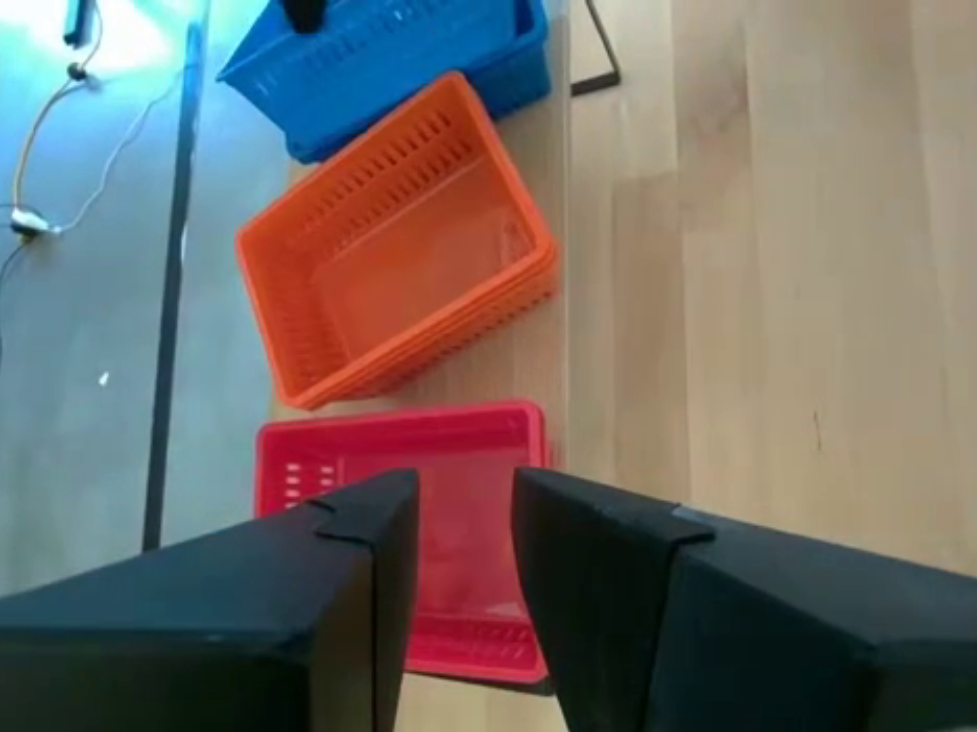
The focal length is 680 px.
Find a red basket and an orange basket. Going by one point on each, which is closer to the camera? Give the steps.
Red basket: at (464, 445), depth ≈ 33.7 cm
Orange basket: at (397, 253), depth ≈ 39.0 cm
Comparison: 33.7 < 39.0
Closer to the camera: red basket
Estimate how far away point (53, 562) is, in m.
2.29
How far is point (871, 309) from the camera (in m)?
0.41
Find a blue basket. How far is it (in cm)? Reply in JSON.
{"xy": [328, 76], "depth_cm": 36.4}
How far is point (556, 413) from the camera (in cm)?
33.9
